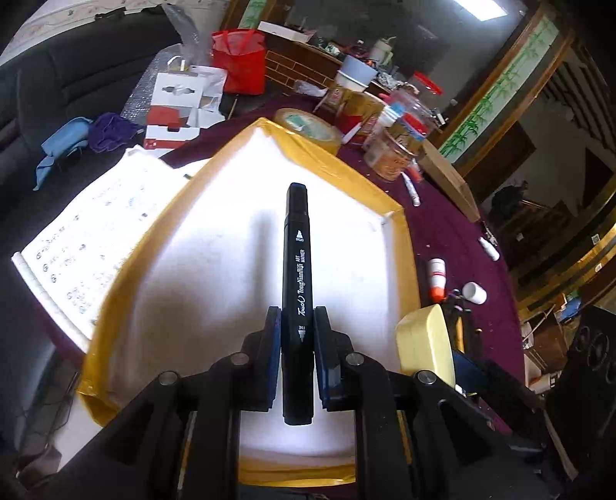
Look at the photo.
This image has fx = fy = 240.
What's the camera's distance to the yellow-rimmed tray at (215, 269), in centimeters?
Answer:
17.0
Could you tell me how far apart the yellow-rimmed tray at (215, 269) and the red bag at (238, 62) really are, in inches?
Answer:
38.0
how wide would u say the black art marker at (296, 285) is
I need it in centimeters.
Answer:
1.5
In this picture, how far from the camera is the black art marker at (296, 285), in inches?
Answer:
4.7
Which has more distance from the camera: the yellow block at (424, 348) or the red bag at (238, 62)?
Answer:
red bag
